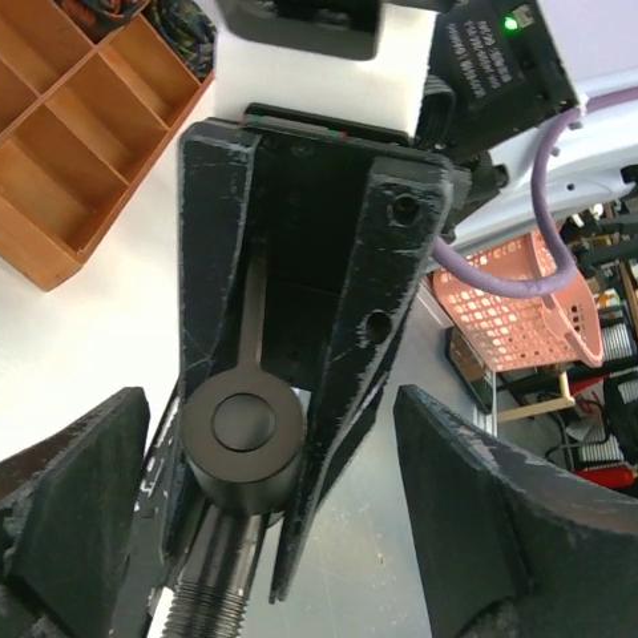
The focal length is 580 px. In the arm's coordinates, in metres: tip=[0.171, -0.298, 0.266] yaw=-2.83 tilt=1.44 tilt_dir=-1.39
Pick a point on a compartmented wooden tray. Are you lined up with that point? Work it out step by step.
Compartmented wooden tray: pixel (23, 118)
Spot straight below the gripper: (270, 392)
Error right in the picture: about -0.024 m
Error up in the picture: about 0.244 m
Picture right, in the arm's axes = (cos(yaw), sin(yaw)) = (cos(-2.83), sin(-2.83)) = (-0.952, -0.307)
Picture up, in the arm's axes = (-sin(yaw), cos(yaw)) = (0.307, -0.952)
Move = error right * picture right + error up * picture up = -0.024 * (-0.952, -0.307) + 0.244 * (0.307, -0.952) = (0.098, -0.225) m
New position = tip + move = (0.171, -0.298) + (0.098, -0.225) = (0.269, -0.523) m
Length of the move = sqrt(0.098^2 + (-0.225)^2) = 0.245 m
Lined up (within 0.02 m)? 0.245 >= 0.02, so no
